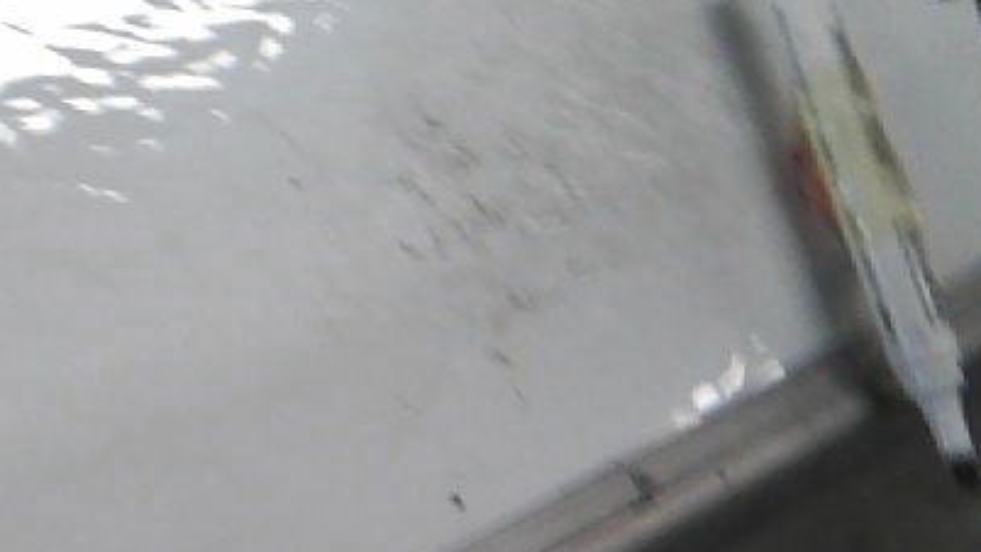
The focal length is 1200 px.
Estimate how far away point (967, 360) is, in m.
0.30
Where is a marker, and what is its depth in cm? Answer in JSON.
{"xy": [850, 159], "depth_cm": 28.2}
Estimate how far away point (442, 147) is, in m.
0.27
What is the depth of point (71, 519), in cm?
22.4
